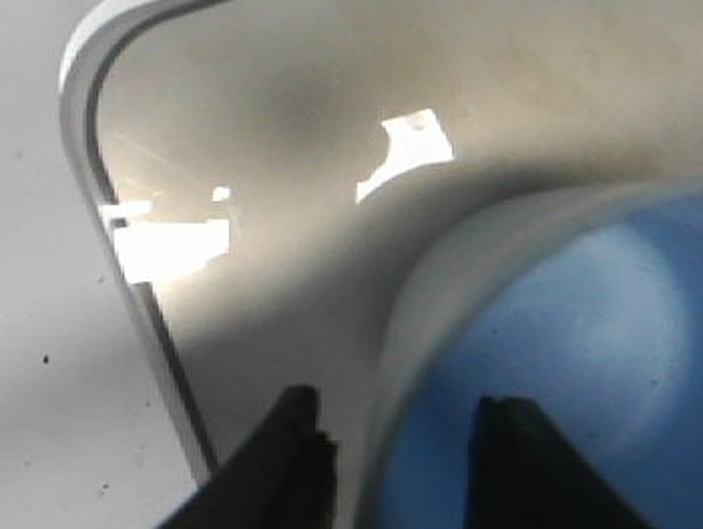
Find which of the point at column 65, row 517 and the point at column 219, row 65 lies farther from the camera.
The point at column 65, row 517

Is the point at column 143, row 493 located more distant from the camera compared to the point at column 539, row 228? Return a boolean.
True

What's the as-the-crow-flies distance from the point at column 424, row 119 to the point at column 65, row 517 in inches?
Roughly 4.5 inches

